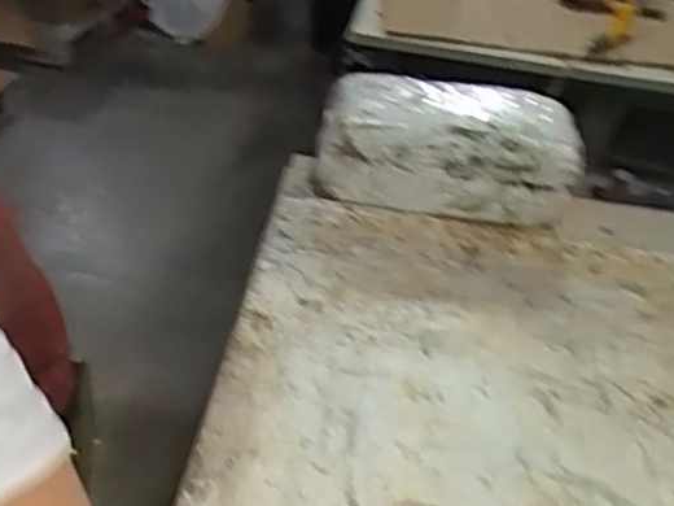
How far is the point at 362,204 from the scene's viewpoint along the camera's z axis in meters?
0.81

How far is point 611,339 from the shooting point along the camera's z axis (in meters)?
0.66

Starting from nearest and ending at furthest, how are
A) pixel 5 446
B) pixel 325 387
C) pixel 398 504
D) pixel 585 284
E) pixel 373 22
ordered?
1. pixel 5 446
2. pixel 398 504
3. pixel 325 387
4. pixel 585 284
5. pixel 373 22

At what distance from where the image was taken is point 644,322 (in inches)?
26.60

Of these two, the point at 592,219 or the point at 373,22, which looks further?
the point at 373,22

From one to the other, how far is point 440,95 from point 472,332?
0.29m

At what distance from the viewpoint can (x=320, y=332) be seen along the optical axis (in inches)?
24.99

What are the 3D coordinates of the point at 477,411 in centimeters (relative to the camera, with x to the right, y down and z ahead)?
(10.2, 11.5, 57.4)

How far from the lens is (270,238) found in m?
0.75

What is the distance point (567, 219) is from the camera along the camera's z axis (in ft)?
2.63

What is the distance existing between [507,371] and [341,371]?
0.13 metres

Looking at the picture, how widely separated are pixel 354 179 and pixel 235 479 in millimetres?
386

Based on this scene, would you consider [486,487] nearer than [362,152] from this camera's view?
Yes

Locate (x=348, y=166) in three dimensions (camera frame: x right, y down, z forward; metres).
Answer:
(0.011, -0.088, 0.802)

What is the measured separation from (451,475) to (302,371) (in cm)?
13.7

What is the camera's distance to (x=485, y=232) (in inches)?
31.08

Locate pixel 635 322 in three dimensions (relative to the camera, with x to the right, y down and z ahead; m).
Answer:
(0.255, 0.059, 0.676)

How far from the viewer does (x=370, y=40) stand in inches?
58.23

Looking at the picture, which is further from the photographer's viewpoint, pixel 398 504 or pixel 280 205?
pixel 280 205

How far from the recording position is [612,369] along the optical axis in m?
0.62

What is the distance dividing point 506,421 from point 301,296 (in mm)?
203

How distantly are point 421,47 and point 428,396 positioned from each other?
923 millimetres

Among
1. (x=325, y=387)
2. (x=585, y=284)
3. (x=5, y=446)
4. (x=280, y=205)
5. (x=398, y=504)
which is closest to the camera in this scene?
(x=5, y=446)
